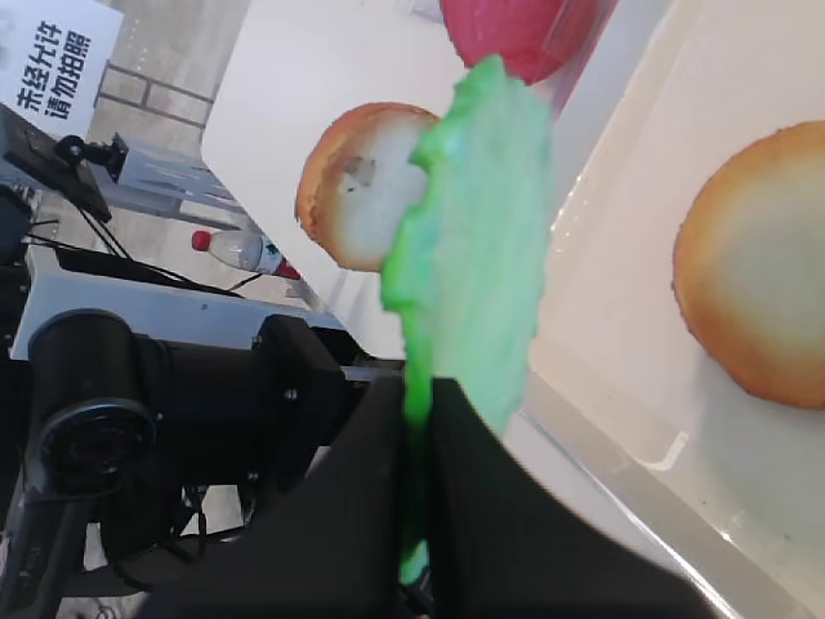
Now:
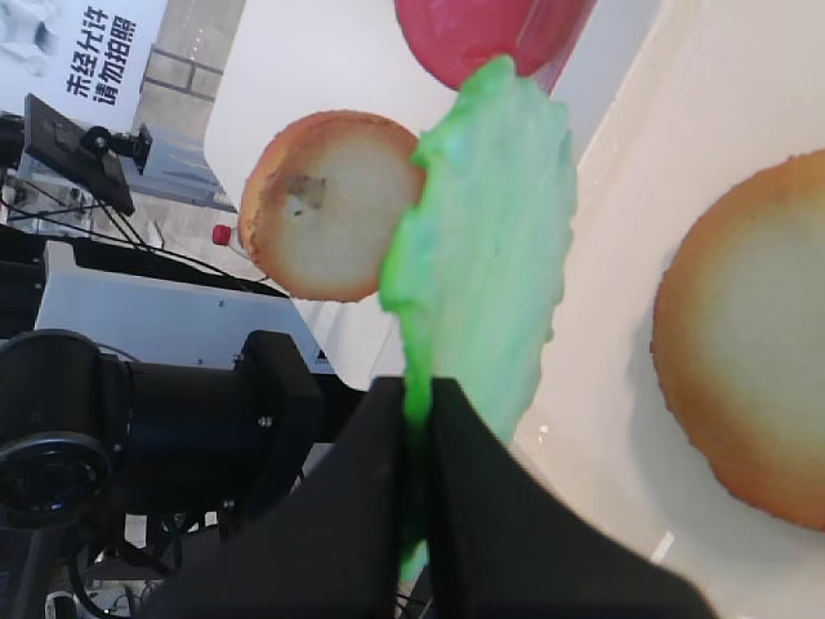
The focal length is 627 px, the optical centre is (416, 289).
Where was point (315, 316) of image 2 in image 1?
[335, 295]
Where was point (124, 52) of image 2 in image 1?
[78, 67]
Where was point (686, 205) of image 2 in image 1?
[692, 174]
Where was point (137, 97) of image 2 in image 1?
[91, 112]
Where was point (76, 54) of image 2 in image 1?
[28, 68]
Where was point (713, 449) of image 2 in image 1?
[728, 358]
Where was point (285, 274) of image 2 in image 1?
[336, 243]
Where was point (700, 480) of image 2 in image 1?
[713, 391]
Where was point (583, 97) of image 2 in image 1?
[601, 89]
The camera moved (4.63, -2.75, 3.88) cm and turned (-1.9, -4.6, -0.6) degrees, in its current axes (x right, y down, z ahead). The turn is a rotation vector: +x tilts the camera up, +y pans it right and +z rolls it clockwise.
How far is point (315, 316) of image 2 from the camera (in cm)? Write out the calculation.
Same point in image 1: (335, 295)
Lens distortion: small
Without the rotation = (335, 295) rotated by (1.9, 4.6, 0.6) degrees = (386, 274)
Parallax in x = 386 − 315 = 71 px
Pixels from centre = 386 − 416 = -30 px
Depth = (focal length × move right − pixels from centre × move ahead) ÷ parallax = (627 × 4.63 − (-30) × 3.88) ÷ 71 = (2903.01 − (-116.4)) ÷ 71 = 3019.41 ÷ 71 = 42.5 cm
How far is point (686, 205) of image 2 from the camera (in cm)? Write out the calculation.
Same point in image 1: (692, 174)
Lens distortion: small
Without the rotation = (692, 174) rotated by (1.9, 4.6, 0.6) degrees = (758, 151)
Parallax in x = 758 − 686 = 72 px
Pixels from centre = 758 − 416 = 342 px
Depth = (focal length × move right − pixels from centre × move ahead) ÷ parallax = (627 × 4.63 − 342 × 3.88) ÷ 72 = (2903.01 − 1326.96) ÷ 72 = 1576.05 ÷ 72 = 21.9 cm
